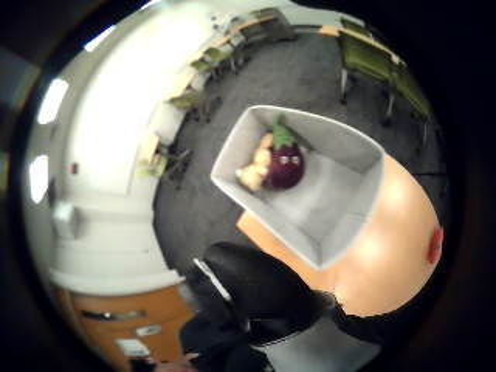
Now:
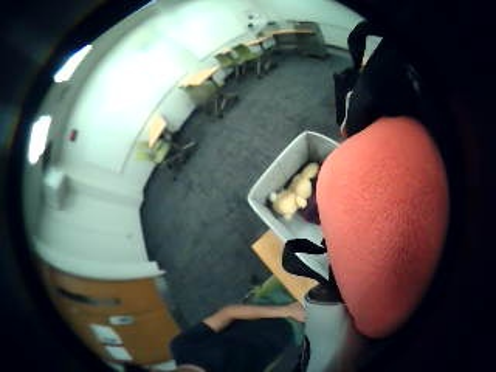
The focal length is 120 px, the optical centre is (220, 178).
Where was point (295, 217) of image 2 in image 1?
[265, 187]
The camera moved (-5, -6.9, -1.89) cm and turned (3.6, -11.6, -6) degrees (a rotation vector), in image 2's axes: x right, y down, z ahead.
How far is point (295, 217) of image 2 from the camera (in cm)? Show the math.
Same point in image 1: (265, 187)
Lens distortion: too large to triangulate
Depth ≈ 35.6 cm
